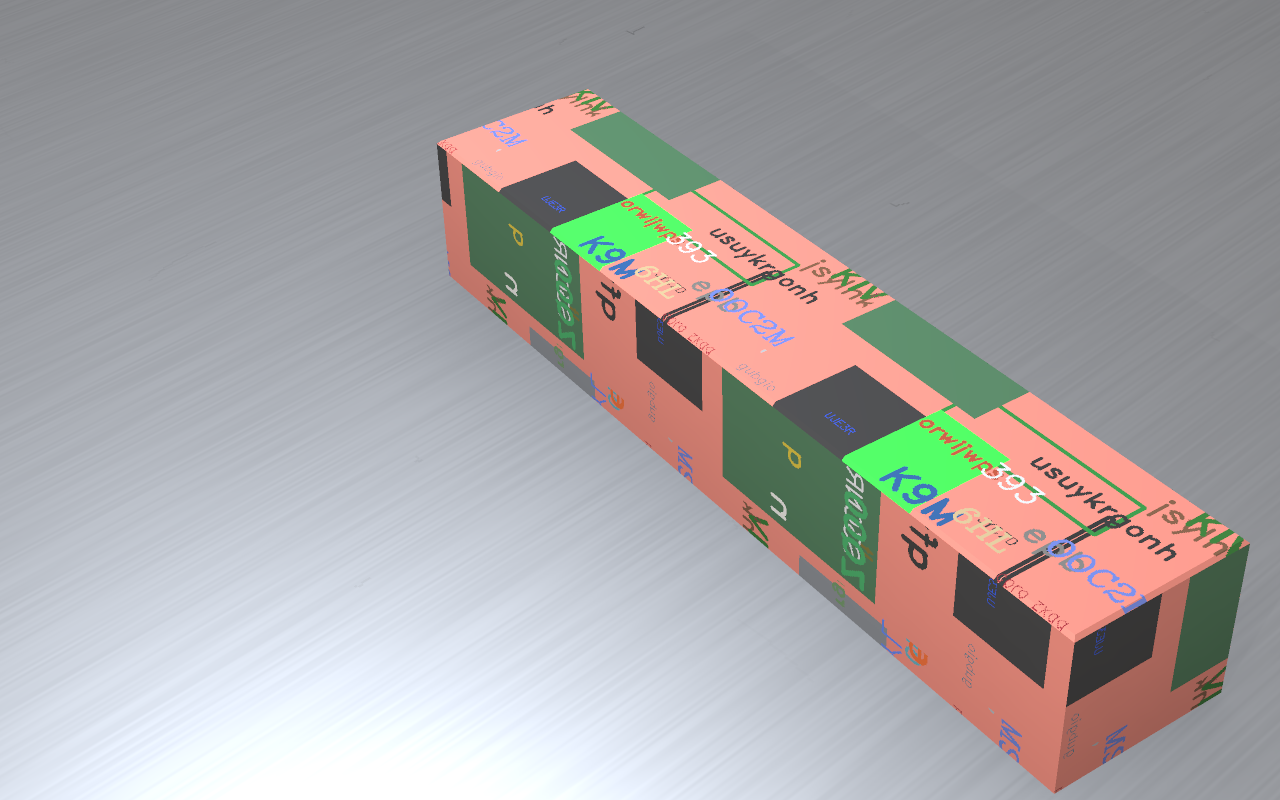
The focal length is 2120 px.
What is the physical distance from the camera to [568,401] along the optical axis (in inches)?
18.57

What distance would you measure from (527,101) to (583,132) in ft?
0.311

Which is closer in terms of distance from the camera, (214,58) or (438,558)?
(438,558)

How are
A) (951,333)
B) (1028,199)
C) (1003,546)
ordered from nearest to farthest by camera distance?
(1003,546), (951,333), (1028,199)

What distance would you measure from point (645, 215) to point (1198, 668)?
0.507 feet

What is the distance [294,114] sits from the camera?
0.579 metres

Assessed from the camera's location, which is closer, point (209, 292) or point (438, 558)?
point (438, 558)

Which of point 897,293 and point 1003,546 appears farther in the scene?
point 897,293

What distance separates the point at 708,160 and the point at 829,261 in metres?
0.116

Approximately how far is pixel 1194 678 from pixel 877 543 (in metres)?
0.062

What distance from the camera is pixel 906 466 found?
0.390 m

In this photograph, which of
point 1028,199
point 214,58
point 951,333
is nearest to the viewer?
point 951,333

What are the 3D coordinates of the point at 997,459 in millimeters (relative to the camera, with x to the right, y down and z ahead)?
(66, 11, 391)

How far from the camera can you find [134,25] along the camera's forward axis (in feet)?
2.050

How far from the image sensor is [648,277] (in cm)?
44.2

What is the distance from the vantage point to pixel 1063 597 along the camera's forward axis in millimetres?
360

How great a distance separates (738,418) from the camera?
419 mm

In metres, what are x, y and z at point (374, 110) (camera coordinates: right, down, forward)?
(-0.073, -0.079, 0.580)

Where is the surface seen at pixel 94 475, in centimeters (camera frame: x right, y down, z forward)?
(-11.7, 1.6, 45.5)

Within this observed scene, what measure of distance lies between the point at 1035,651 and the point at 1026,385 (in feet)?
0.394

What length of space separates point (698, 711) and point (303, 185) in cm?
21.6

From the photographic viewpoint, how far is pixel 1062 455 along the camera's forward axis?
39.1 centimetres

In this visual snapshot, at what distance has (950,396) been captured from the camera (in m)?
0.406
